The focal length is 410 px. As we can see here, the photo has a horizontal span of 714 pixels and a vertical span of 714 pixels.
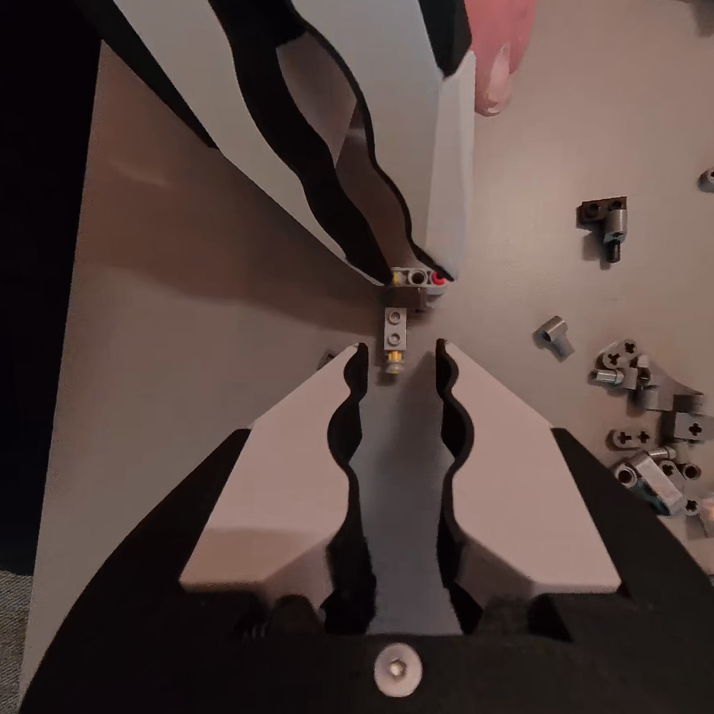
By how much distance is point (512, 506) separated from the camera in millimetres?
71

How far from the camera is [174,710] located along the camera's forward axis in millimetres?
46

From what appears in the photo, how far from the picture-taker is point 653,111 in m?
0.161

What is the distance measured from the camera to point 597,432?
0.151m

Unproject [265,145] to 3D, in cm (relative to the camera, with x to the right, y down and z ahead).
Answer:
(-2.2, -5.4, 11.5)

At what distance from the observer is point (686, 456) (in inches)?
5.52

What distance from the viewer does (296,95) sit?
4.91 inches

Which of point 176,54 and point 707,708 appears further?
point 176,54

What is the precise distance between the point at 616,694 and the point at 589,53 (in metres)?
0.213

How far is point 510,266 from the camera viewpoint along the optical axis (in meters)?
0.160

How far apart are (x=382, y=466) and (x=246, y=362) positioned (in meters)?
0.066

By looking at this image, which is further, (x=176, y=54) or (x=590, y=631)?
(x=176, y=54)

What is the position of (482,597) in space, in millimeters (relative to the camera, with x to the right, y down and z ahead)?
(23, 43, 68)

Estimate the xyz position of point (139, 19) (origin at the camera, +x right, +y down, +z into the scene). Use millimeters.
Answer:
(-47, -74, 104)

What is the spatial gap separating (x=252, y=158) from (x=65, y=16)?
341mm

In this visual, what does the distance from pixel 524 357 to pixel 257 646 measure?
0.450 feet

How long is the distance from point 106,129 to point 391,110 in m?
0.137

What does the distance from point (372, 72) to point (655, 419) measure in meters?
0.154

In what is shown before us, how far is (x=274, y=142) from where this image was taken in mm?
115

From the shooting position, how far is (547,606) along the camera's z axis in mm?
56
